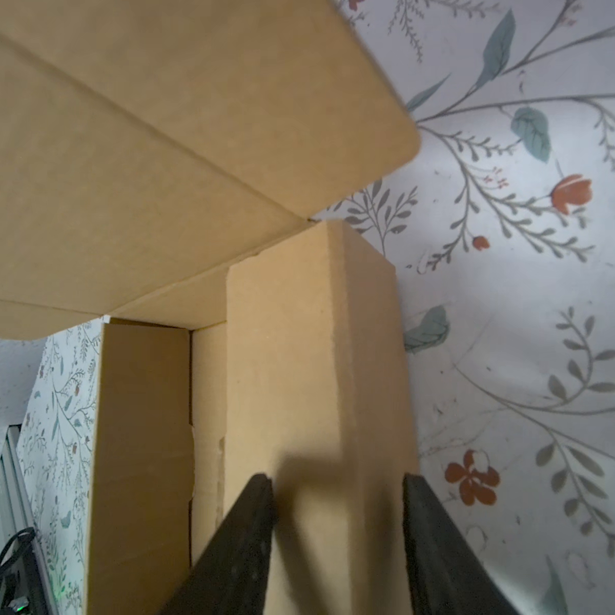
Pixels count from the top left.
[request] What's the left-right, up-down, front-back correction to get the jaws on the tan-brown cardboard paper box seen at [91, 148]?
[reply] left by 4.6 centimeters, up by 8.3 centimeters, forward by 0.5 centimeters
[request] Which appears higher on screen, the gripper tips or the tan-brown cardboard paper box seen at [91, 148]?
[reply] the tan-brown cardboard paper box seen at [91, 148]
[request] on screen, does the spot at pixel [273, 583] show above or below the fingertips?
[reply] below
